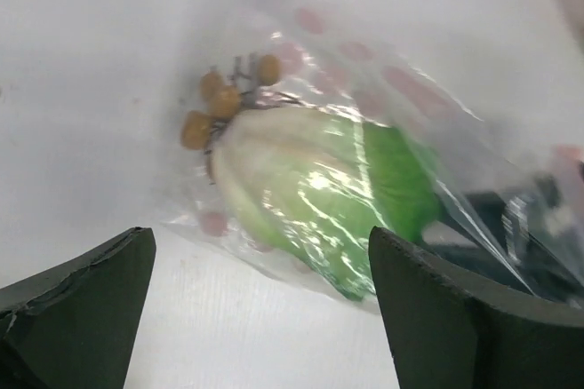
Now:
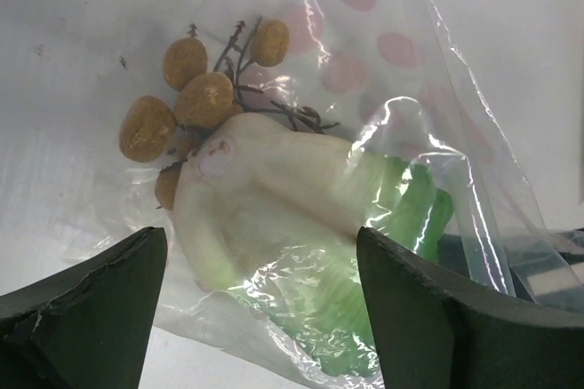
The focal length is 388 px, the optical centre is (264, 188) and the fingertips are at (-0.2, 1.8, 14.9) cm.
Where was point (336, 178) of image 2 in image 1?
[311, 128]
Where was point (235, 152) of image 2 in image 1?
[238, 124]
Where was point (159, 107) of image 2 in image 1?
[197, 113]
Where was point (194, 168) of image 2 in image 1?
[218, 140]
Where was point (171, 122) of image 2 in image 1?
[206, 121]
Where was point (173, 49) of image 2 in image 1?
[203, 80]
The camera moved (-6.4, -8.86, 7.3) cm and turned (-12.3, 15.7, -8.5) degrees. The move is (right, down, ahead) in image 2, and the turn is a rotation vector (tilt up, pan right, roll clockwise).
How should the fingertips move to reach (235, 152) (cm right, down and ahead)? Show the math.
Same point in image 1: (238, 124)
Lens distortion: small
Corrected for the turn = (238, 124) rotated by (12.3, -15.7, 8.5) degrees = (139, 15)
Disparity in y = 15 - 152 = -137 px
Pixels from centre = 15 - 188 = -173 px
Depth = (focal length × move down - pixels from centre × move ahead) / disparity = (388 × (-8.86) - (-173) × 7.3) / (-137) = (-3437.68 - (-1262.9)) / (-137) = -2174.78 / (-137) = 15.9 cm
Right of the camera = (x - centre x) × depth / focal length = (235 - 264) × 15.9 / 388 = -1.2 cm
Down from the camera = (y - centre y) × depth / focal length = (152 - 188) × 15.9 / 388 = -1.5 cm
Offset = (right, down, depth) - fingertips = (-1.2, -1.5, 15.9) - (-0.2, 1.8, 14.9) = (-1.0, -3.3, 1.0) cm
Between the fingers? no
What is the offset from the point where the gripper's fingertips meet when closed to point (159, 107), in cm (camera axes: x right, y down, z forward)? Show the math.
Same point in image 1: (197, 113)
Lens distortion: small
Corrected for the turn = (197, 113) rotated by (12.3, -15.7, 8.5) degrees = (90, -10)
Disparity in y = -10 - 107 = -117 px
Pixels from centre = -10 - 188 = -198 px
Depth = (focal length × move down - pixels from centre × move ahead) / disparity = (388 × (-8.86) - (-198) × 7.3) / (-117) = (-3437.68 - (-1445.4)) / (-117) = -1992.28 / (-117) = 17.0 cm
Right of the camera = (x - centre x) × depth / focal length = (159 - 264) × 17.0 / 388 = -4.6 cm
Down from the camera = (y - centre y) × depth / focal length = (107 - 188) × 17.0 / 388 = -3.5 cm
Offset = (right, down, depth) - fingertips = (-4.6, -3.5, 17.0) - (-0.2, 1.8, 14.9) = (-4.4, -5.3, 2.1) cm
Between the fingers? no
